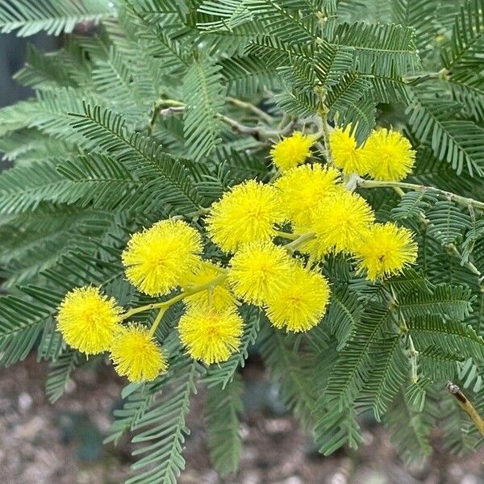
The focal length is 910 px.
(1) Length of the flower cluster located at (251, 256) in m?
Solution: 0.042 metres
